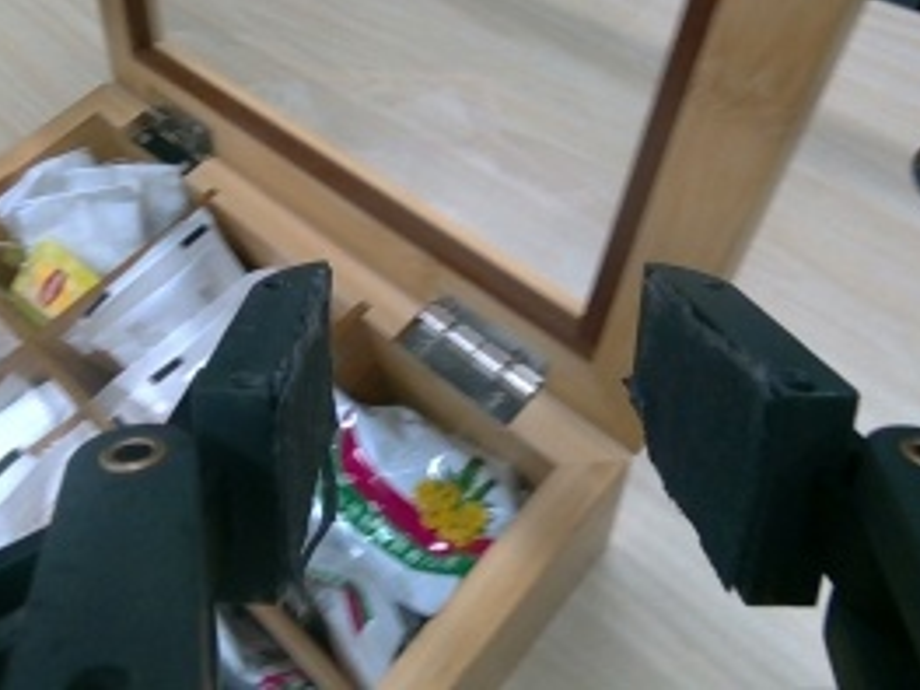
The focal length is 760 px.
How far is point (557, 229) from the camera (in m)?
0.31
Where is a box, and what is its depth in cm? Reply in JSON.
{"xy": [288, 190], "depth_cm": 23.2}
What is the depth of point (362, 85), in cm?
37.4
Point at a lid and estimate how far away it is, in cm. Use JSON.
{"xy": [428, 33], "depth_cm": 39.1}
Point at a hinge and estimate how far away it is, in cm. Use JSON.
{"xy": [463, 348], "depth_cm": 19.9}
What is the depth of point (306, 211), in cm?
22.9
